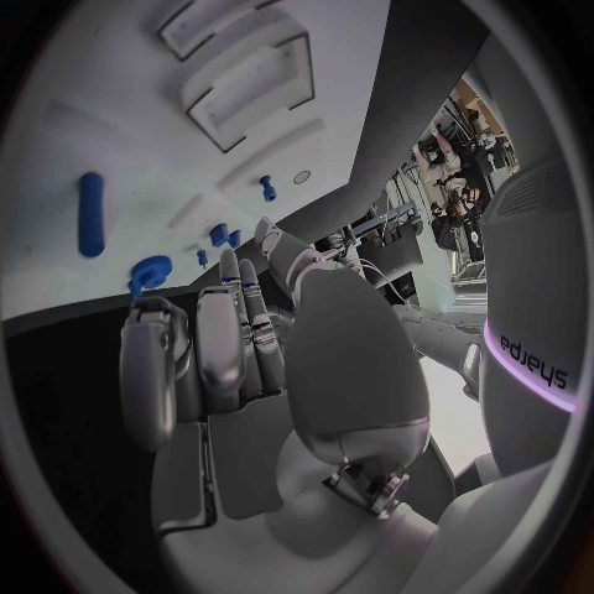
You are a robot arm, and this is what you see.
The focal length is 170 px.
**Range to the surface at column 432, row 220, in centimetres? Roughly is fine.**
219 cm.

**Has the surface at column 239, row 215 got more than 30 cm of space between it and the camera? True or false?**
False.

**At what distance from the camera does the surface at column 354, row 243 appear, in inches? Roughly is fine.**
48 in.

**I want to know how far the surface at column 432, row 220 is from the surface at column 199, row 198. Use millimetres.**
3412 mm.

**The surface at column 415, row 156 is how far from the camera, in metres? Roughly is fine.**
1.94 m.

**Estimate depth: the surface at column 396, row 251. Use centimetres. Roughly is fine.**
128 cm.

